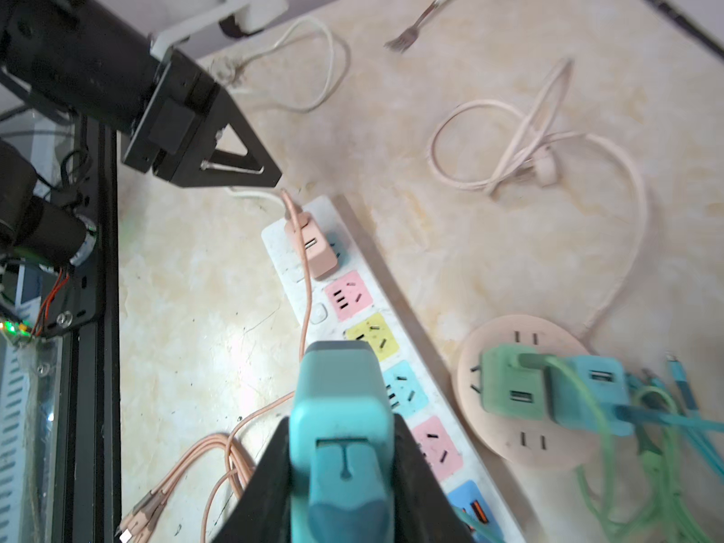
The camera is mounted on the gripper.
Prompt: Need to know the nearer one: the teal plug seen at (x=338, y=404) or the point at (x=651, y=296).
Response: The teal plug seen at (x=338, y=404), by the look of it.

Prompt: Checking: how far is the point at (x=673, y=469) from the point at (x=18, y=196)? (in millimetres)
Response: About 541 mm, straight-line.

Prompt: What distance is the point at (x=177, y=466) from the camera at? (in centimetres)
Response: 26.4 cm or so.

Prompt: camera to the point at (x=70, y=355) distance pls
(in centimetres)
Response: The point at (x=70, y=355) sits about 30.8 cm away.

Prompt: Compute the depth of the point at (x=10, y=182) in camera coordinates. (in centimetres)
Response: Approximately 24.7 cm.

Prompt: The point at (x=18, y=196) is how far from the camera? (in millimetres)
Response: The depth is 252 mm.

